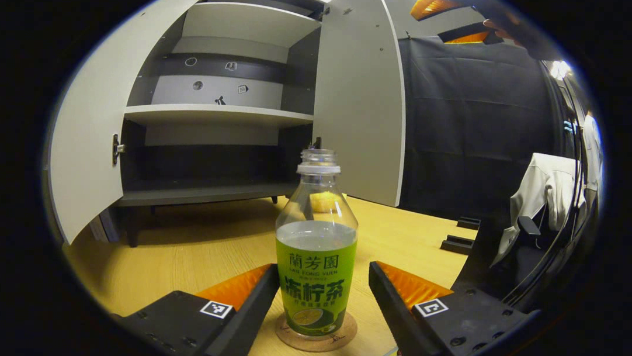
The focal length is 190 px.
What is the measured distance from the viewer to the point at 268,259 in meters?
0.34

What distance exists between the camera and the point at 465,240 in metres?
0.33

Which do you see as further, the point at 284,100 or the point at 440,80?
the point at 440,80

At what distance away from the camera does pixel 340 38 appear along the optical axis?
1.206 feet

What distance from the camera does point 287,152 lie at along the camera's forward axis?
596 mm

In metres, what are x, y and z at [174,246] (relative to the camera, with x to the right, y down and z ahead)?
(-0.327, 0.179, 0.310)

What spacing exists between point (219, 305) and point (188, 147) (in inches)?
23.11

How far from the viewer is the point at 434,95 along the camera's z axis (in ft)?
2.81

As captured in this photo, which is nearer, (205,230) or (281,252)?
(281,252)

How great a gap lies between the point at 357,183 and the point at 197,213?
0.52 m

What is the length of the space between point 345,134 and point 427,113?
0.86m

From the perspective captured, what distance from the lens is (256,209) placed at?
2.069 ft

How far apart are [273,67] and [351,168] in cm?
61.4

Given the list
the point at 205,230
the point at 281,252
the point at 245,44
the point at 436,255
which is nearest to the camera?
the point at 281,252

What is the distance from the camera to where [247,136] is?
60.3 cm

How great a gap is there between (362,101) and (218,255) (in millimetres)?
467

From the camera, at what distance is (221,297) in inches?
3.13

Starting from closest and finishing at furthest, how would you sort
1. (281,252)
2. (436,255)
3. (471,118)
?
(281,252) → (436,255) → (471,118)

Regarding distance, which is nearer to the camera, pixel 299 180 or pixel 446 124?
pixel 299 180

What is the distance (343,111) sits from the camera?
38.6 centimetres

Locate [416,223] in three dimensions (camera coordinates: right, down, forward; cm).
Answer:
(32.1, 16.4, 51.9)

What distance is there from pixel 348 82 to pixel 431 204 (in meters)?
0.94

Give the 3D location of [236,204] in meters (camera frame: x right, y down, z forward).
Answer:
(-0.304, 0.116, 0.660)
